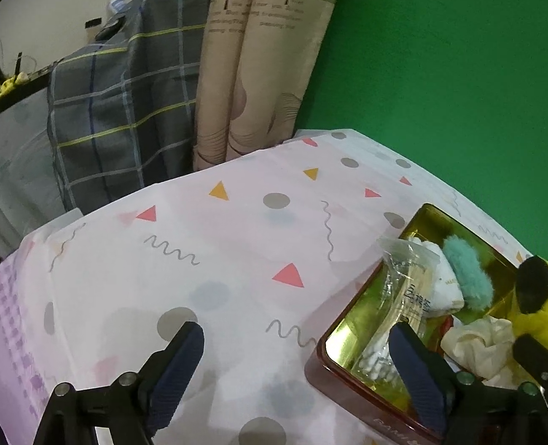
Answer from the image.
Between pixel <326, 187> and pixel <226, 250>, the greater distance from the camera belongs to pixel <326, 187>.
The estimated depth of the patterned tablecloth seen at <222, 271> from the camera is 223 mm.
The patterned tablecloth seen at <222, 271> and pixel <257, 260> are 34 mm apart.
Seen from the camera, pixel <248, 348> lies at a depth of 173 mm.
